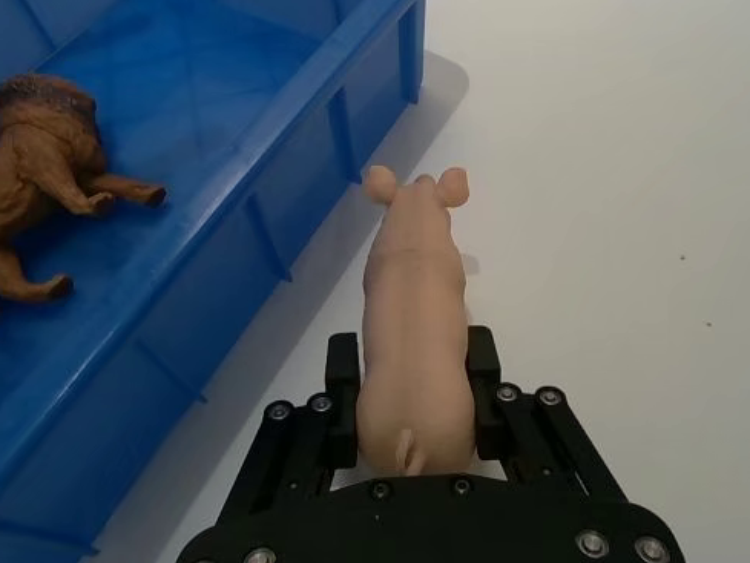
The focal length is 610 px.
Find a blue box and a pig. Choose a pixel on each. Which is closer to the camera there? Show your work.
Blue box: at (233, 3), depth ≈ 28.6 cm
Pig: at (414, 411), depth ≈ 14.3 cm
Comparison: 14.3 < 28.6
Closer: pig
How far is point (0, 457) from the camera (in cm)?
11.3
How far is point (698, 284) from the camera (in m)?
0.21
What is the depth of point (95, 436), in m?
0.14
